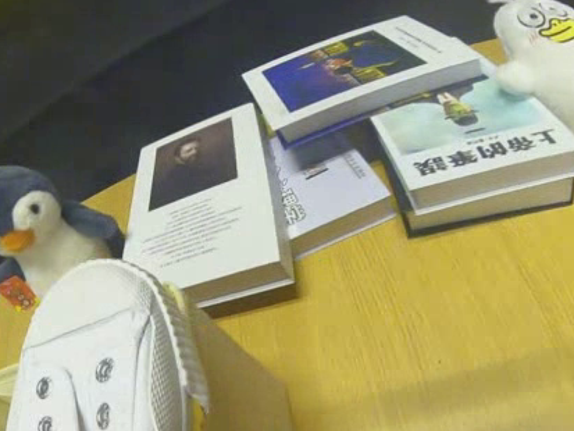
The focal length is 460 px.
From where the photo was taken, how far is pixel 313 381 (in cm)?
35.2

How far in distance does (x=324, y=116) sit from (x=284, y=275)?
0.610 ft

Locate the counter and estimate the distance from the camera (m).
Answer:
(446, 370), 0.319 m

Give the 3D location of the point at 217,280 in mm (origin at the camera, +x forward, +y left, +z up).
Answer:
(373, 57, -61)

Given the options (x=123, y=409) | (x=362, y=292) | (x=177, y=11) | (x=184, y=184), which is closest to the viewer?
(x=123, y=409)

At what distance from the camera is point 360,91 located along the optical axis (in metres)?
0.44

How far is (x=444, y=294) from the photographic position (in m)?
0.37

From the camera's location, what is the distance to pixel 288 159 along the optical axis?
51.9 centimetres

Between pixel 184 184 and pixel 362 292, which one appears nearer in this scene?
pixel 362 292

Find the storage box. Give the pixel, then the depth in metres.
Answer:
[255, 426], 0.238 metres

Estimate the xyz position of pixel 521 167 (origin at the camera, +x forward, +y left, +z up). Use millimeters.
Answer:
(344, -197, 59)

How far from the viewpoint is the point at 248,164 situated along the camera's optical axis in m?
0.47

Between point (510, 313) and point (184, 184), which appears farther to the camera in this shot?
point (184, 184)

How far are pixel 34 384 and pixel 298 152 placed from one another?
0.42 metres

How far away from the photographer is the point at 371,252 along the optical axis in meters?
0.42

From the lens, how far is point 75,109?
690mm

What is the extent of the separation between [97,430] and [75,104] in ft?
2.28

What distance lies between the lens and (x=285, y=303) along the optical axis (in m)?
0.42

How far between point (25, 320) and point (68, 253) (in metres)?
0.21
